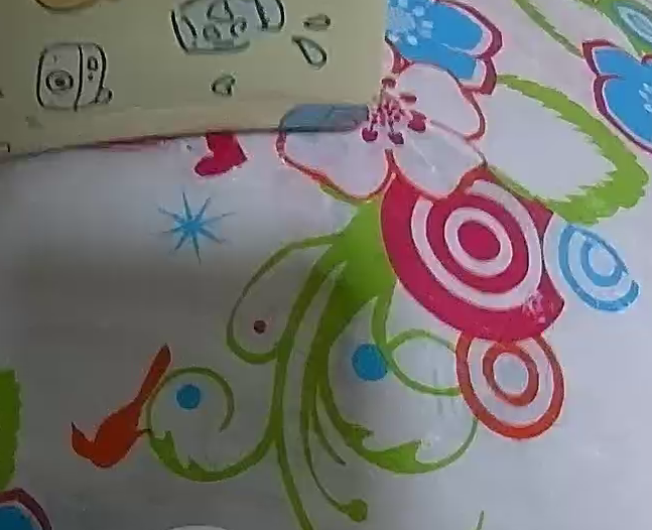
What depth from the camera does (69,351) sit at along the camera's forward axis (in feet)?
0.437

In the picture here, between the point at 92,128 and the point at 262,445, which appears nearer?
the point at 262,445

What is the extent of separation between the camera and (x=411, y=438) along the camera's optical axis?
13.5cm

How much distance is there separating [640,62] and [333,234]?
0.178 meters

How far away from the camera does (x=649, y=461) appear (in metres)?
0.143

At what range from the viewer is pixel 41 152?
0.531ft

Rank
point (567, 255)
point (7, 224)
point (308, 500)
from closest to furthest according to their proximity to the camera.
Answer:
point (308, 500) < point (7, 224) < point (567, 255)

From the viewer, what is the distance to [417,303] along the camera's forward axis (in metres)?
0.153

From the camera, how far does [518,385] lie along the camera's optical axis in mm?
146

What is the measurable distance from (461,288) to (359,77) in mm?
59

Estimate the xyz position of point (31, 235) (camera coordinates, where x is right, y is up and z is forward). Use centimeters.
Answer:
(-7.4, 1.1, 14.8)

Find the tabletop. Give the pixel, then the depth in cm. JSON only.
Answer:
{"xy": [603, 473], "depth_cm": 13.9}

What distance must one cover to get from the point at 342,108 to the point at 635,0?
0.215 metres

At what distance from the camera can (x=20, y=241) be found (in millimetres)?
147

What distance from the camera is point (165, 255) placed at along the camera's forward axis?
150 mm

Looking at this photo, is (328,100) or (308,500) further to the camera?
(328,100)

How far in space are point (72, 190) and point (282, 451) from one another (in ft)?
0.291

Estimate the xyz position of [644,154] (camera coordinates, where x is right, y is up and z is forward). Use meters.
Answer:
(0.114, 0.047, 0.203)
